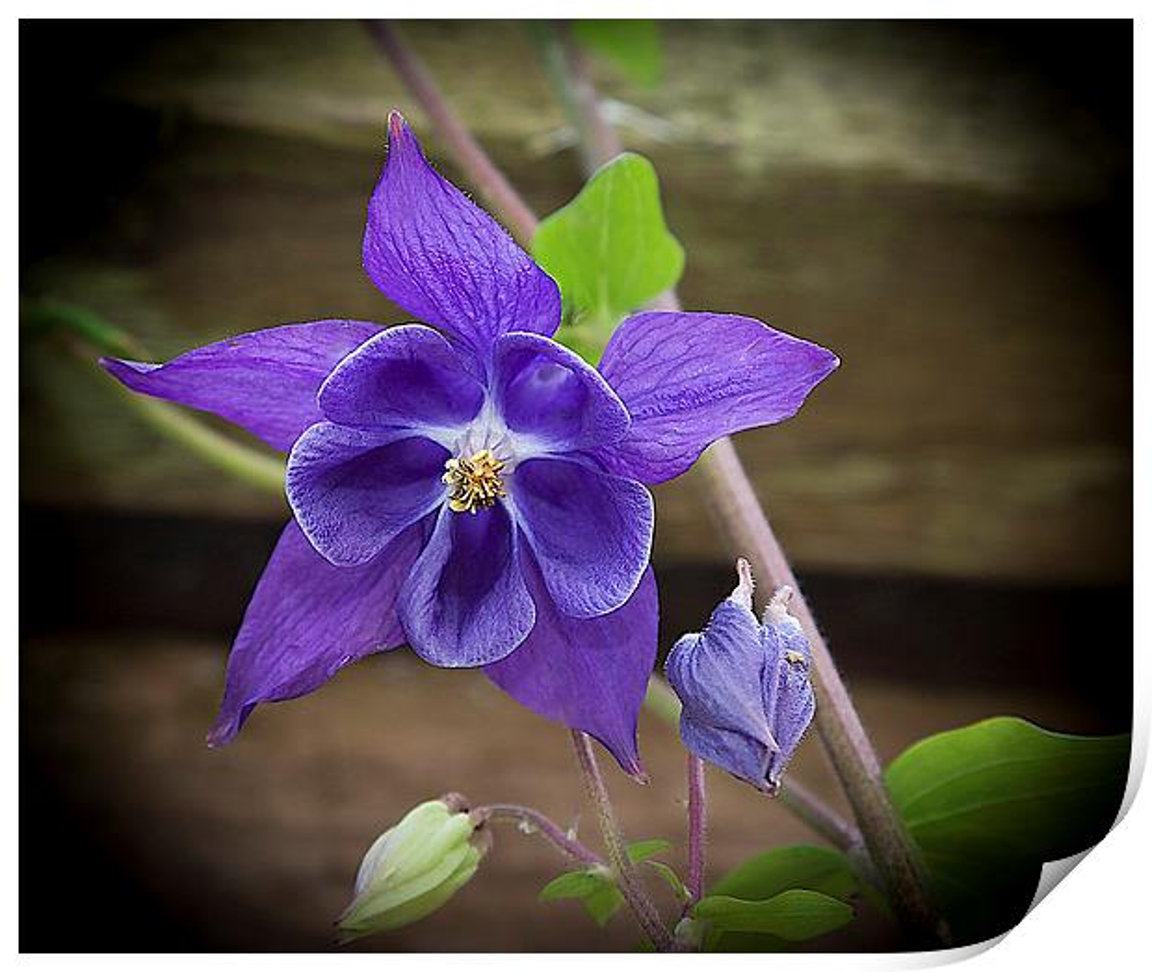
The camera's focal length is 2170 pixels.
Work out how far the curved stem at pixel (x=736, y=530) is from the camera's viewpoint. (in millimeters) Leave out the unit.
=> 177
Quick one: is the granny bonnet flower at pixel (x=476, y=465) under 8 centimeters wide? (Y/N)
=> Y
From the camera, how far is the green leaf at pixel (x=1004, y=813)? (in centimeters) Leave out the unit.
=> 17.5
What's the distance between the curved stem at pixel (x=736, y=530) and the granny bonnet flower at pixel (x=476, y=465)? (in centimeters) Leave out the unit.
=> 2.7
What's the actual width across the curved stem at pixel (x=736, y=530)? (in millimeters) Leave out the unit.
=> 4
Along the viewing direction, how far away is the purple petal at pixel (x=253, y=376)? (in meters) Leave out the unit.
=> 0.162
